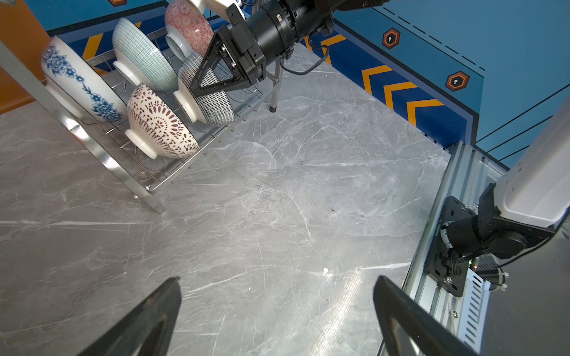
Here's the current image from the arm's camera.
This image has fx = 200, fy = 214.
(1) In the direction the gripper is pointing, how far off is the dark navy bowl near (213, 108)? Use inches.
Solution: Approximately 9.6 in
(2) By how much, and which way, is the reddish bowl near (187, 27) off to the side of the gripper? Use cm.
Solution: Left: 15.2 cm
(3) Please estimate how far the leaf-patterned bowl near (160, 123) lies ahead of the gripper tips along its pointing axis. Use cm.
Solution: Approximately 19.5 cm
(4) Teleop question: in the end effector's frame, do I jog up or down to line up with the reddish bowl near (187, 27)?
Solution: Up
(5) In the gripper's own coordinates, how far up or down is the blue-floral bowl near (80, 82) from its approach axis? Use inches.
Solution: Up: 2.8 in
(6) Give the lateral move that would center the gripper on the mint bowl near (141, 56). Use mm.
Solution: Left: 208 mm
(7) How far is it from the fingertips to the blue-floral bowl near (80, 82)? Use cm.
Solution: Approximately 33.5 cm
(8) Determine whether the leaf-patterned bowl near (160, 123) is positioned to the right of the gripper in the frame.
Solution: No
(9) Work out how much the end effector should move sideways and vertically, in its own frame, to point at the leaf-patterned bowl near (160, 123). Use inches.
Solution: Left: 6.0 in, up: 1.1 in
